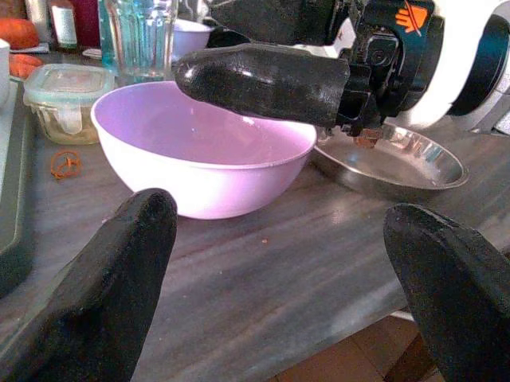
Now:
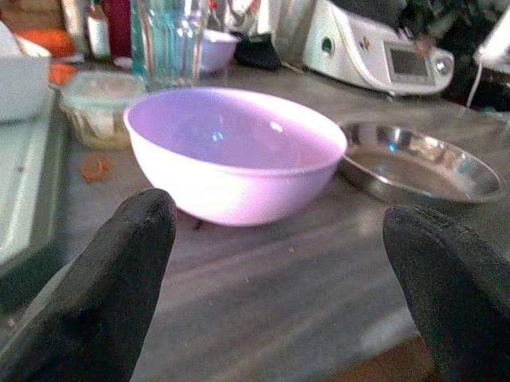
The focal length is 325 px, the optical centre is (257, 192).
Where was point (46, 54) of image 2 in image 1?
[6, 46]
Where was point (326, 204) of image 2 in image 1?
[299, 195]
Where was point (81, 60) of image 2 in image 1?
[46, 50]
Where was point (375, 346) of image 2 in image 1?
[344, 331]
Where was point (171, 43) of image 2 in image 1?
[141, 33]
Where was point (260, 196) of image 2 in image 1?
[230, 190]
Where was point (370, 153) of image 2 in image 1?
[341, 144]
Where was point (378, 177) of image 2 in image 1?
[349, 167]
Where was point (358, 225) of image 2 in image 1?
[329, 214]
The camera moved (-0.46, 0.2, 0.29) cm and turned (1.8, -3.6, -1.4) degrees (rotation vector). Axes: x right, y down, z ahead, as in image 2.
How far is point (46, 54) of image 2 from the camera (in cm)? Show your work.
In image 1: (6, 46)
Lens distortion: small
Corrected for the turn = (6, 46) rotated by (-1.8, 3.6, 1.4) degrees = (43, 59)
Parallax in y = 59 - 54 = 5 px, too small to triangulate
Estimated depth ≈ 24.3 cm
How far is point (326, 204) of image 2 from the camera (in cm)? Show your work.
In image 1: (299, 195)
Lens distortion: small
Corrected for the turn = (299, 195) rotated by (-1.8, 3.6, 1.4) degrees = (320, 207)
Parallax in x = 320 - 326 = -6 px, too small to triangulate
Estimated depth ≈ 26.0 cm
